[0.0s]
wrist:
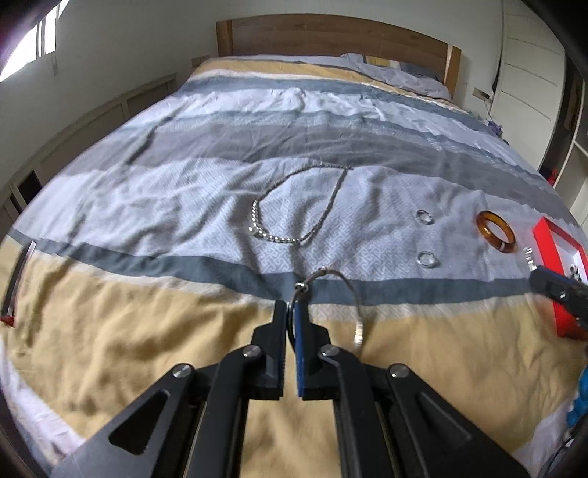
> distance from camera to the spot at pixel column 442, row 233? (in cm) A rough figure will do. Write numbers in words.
Twenty-one centimetres.
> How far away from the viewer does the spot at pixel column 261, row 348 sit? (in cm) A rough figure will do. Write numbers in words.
Eight centimetres.
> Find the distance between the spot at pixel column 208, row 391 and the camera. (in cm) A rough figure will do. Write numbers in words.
Six centimetres.
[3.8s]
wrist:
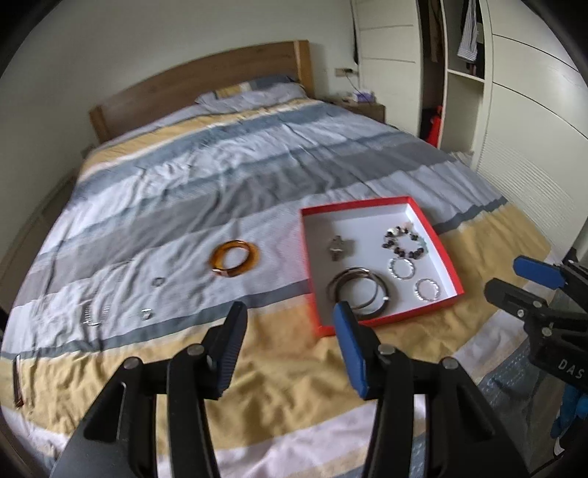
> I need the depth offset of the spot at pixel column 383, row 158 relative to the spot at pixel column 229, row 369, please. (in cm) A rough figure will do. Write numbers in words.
Forty-six centimetres.
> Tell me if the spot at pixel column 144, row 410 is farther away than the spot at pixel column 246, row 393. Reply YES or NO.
NO.
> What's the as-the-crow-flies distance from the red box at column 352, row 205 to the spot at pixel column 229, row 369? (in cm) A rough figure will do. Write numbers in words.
Thirty-four centimetres.
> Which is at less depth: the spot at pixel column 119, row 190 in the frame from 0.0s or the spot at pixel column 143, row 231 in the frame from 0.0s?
The spot at pixel column 143, row 231 in the frame from 0.0s.
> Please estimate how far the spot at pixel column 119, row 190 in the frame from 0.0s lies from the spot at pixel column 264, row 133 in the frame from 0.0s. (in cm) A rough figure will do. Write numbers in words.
Twenty-six centimetres.
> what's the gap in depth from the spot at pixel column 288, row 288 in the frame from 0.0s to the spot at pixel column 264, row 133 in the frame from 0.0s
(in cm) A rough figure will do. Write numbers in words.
Nineteen centimetres.
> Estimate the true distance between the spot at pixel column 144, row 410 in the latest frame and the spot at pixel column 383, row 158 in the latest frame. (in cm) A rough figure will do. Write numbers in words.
Sixty-five centimetres.
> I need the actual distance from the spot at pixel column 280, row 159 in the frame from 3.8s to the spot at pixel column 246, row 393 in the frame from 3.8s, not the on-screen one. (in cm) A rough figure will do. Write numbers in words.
Fifty-seven centimetres.
